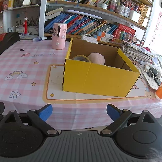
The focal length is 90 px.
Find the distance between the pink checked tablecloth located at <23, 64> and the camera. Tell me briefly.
Its depth is about 14.5in.

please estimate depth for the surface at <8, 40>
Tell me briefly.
That's 19.1in.

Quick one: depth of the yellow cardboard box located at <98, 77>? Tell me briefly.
Estimated at 10.4in.

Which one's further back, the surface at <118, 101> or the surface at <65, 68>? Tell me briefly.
The surface at <118, 101>.

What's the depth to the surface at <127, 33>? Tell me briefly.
29.1in, roughly.

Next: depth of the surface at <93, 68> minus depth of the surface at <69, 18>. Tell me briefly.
Looks like -15.7in.

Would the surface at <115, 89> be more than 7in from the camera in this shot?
Yes

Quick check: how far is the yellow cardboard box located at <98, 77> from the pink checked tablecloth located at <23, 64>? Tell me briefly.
Approximately 13.2in.

